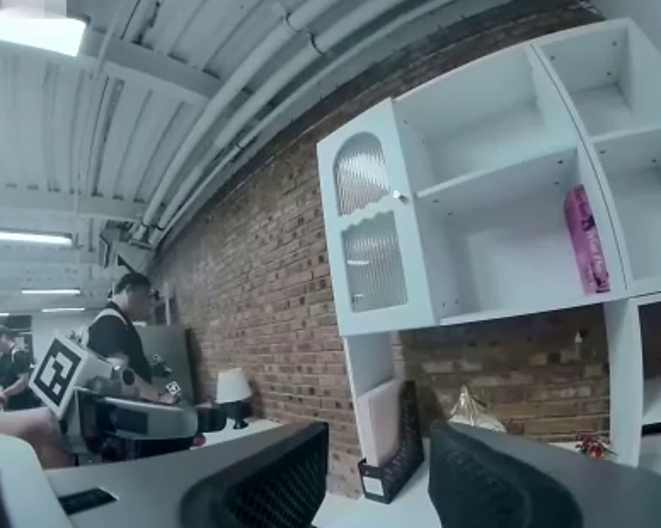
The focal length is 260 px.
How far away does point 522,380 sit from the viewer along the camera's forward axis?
0.623m

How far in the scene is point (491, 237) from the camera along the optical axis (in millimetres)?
681

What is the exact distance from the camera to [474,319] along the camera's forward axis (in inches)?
19.39

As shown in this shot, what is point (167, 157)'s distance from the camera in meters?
2.231

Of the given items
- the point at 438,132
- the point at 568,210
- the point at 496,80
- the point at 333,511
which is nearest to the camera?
the point at 568,210

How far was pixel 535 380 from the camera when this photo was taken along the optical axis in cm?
59.4

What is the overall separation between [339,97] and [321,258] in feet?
2.940

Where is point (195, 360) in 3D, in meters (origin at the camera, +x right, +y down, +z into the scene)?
(-1.368, 0.907, 2.370)

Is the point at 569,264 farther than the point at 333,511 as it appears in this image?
No

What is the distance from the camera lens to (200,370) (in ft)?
7.498

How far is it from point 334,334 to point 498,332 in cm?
72.2

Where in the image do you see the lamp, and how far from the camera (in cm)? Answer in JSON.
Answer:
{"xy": [474, 414], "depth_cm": 34.4}

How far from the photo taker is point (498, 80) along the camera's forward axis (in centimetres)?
56.7

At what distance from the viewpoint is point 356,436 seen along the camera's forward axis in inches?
41.14

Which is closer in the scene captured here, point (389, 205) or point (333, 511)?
point (389, 205)

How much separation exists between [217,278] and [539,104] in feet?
7.279

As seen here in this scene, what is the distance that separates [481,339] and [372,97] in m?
1.207

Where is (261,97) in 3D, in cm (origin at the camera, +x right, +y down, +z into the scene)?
(-40.5, -92.0, 134.4)
